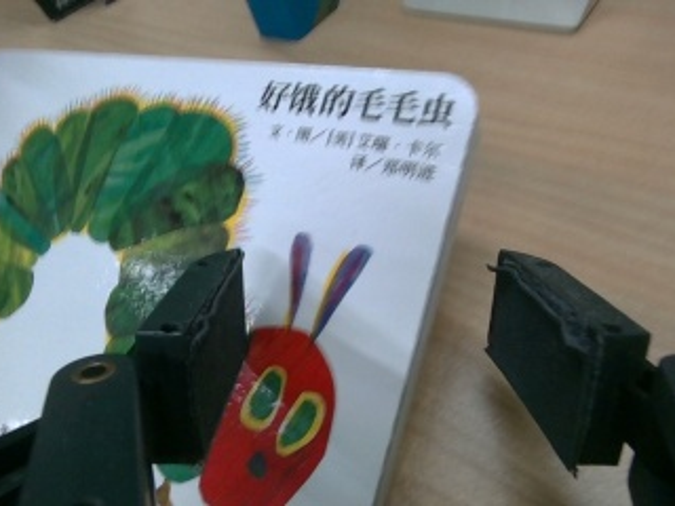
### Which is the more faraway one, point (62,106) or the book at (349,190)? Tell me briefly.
Point (62,106) is deeper.

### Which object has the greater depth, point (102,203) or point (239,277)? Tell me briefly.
Point (102,203), it's more distant.

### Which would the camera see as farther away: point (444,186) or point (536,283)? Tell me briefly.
Point (444,186) is further away.

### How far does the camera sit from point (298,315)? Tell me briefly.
Looks like 4.2 inches.

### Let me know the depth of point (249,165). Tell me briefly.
About 4.8 inches from the camera.

